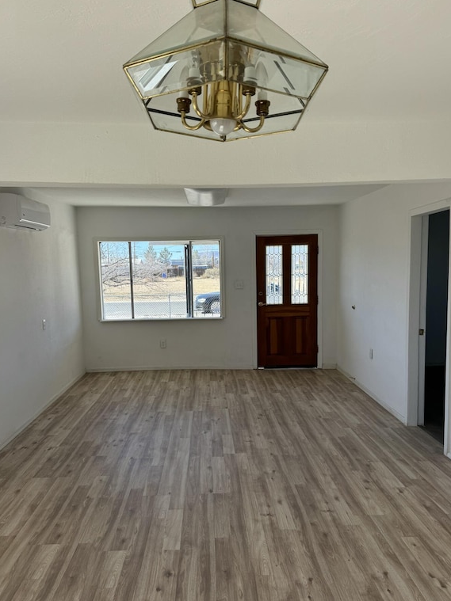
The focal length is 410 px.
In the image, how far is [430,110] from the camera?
2445 millimetres

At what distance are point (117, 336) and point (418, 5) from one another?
570cm

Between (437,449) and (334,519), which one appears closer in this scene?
(334,519)

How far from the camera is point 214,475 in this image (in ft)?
10.3

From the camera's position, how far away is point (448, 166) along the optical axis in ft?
8.62

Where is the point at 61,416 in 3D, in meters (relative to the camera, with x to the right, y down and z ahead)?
(-1.81, 1.28, 4.53)

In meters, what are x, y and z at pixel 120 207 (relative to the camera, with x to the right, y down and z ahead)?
(-1.56, -1.38, 6.24)

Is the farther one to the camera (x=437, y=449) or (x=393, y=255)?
(x=393, y=255)

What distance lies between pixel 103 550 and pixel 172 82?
239cm

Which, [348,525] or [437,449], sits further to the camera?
[437,449]

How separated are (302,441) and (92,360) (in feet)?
12.7

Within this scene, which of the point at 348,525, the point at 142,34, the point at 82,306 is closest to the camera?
the point at 142,34

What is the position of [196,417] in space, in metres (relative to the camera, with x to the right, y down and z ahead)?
(-0.32, 1.27, 4.45)

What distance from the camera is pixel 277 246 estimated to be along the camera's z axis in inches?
252

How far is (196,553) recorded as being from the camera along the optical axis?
2279 millimetres

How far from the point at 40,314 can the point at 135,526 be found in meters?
2.91

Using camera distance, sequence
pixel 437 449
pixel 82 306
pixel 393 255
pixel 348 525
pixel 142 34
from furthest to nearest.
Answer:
1. pixel 82 306
2. pixel 393 255
3. pixel 437 449
4. pixel 348 525
5. pixel 142 34

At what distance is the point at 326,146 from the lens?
2627 mm

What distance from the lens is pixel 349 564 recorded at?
85.5 inches

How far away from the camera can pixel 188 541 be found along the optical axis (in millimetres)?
2380

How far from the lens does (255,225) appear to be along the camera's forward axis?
249 inches

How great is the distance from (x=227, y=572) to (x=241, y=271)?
4.67m

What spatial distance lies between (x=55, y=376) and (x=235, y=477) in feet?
9.88
